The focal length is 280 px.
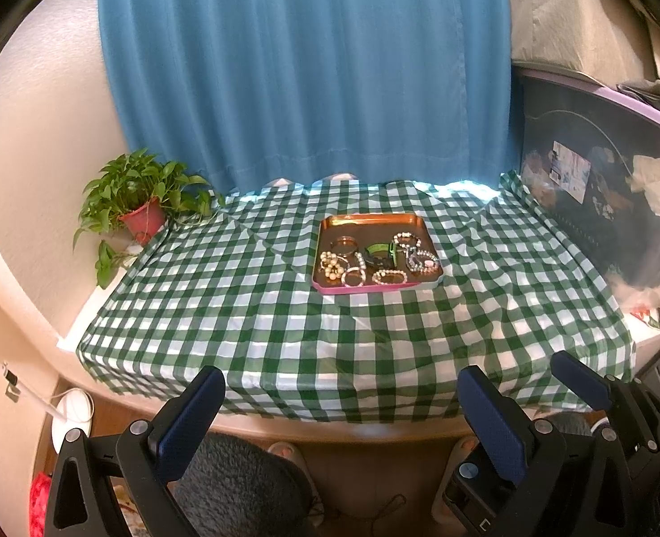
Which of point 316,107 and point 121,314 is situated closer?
point 121,314

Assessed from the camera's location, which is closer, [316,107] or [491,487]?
[491,487]

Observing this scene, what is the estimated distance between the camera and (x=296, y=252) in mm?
606

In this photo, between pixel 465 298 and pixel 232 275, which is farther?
pixel 232 275

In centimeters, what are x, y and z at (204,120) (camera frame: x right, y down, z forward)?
(-38.3, -45.4, 68.9)

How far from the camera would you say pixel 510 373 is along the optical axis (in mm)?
331

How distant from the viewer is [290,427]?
2.328 ft

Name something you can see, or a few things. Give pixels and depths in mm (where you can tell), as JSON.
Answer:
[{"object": "jewelry tray", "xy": [325, 289], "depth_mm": 499}, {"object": "desk", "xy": [249, 324], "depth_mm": 471}, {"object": "potted plant", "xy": [142, 208], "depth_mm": 641}, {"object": "storage bin", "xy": [607, 199]}, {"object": "curtain", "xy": [303, 82], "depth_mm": 637}]

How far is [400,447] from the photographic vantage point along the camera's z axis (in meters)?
0.69

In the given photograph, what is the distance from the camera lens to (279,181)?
91.1cm

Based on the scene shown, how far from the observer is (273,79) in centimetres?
64.6

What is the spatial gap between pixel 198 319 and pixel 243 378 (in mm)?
180

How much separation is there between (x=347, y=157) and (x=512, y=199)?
54.7 cm

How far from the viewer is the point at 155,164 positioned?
0.66 meters

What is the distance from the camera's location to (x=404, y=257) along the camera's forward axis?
55.9 centimetres

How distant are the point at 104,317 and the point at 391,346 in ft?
2.26

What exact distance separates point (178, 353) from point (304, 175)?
623mm

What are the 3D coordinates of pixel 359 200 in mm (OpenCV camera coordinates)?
(81, -192, 759)
